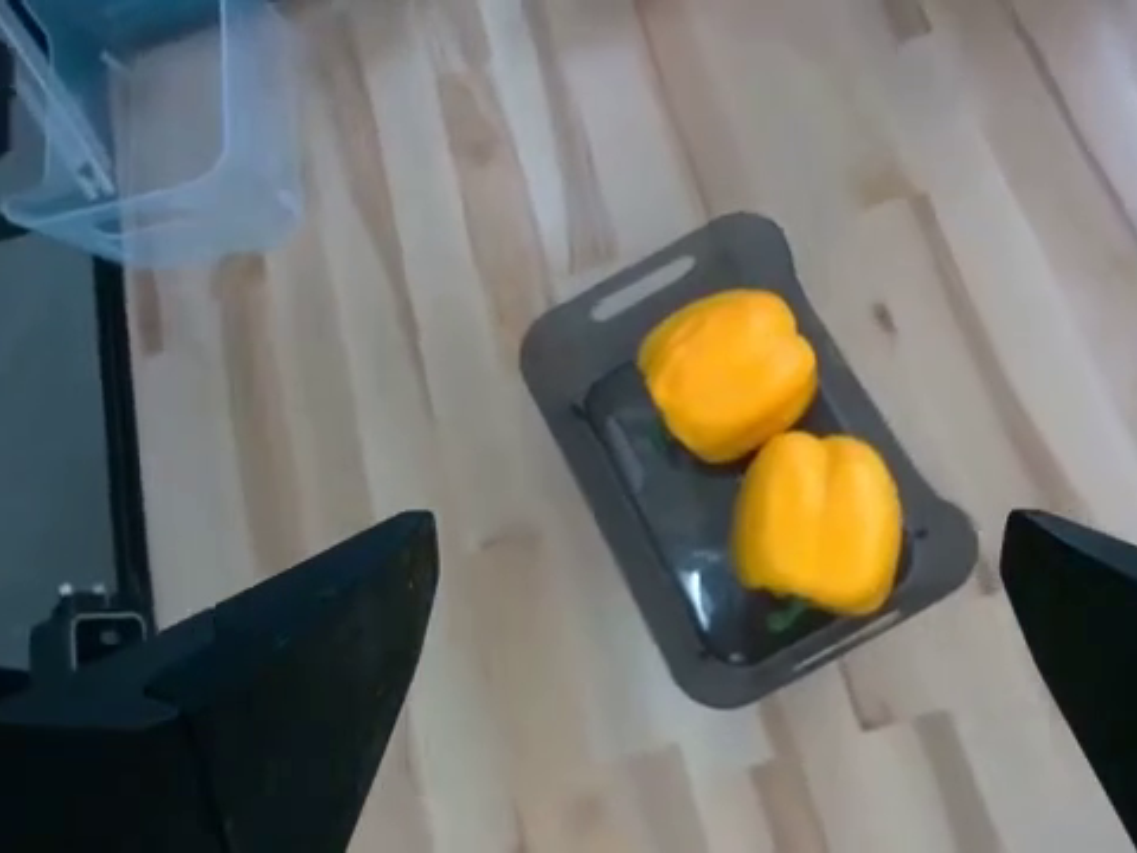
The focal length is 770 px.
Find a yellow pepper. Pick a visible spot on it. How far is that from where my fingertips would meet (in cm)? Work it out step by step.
Where the fingertips would meet: pixel (742, 557), depth ≈ 10.9 cm
Yellow pepper: pixel (726, 354), depth ≈ 35.5 cm
Ahead = object depth - fingertip depth = 35.5 - 10.9 = 24.6 cm
Right of the fingertips ≈ 1.6 cm
Down from the fingertips ≈ -5.1 cm
Distance = √(ahead² + right² + down²) = √(24.6² + 1.6² + (-5.1)²) = 25.2 cm
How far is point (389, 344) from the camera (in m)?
0.463
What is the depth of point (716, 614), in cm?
39.8
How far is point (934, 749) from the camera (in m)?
0.369
